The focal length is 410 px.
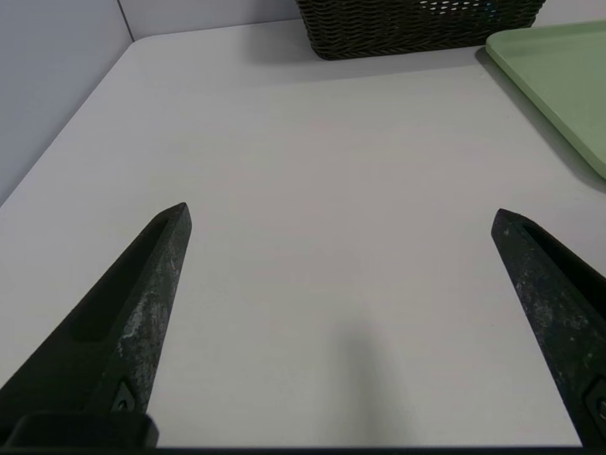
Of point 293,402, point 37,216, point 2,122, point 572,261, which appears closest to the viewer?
point 572,261

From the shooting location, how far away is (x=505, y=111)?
32.9 centimetres

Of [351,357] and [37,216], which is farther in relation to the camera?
[37,216]

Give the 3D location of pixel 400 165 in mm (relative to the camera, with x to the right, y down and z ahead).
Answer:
(70, -45, 293)

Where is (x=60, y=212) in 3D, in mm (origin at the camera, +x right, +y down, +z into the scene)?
(-178, -11, 300)

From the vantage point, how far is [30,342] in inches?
8.56

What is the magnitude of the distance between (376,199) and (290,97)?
0.174m

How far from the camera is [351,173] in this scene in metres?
0.292

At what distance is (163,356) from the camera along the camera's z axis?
0.663 ft

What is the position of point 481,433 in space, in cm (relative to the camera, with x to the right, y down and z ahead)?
(7.1, 8.2, 15.9)

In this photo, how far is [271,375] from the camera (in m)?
0.188

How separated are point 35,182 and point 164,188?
0.384ft

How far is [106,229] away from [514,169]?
0.282 meters

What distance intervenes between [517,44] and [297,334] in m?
0.392

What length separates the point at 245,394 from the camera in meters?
0.183

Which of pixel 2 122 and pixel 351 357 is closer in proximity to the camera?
pixel 351 357

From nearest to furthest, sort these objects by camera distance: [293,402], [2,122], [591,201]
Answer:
[293,402]
[591,201]
[2,122]

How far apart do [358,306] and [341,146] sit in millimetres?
151

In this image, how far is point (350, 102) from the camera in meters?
0.370

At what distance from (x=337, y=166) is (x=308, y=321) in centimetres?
13.4

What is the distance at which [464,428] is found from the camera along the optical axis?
161 mm

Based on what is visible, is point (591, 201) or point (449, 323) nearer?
point (449, 323)

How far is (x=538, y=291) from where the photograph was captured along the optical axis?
0.096 metres
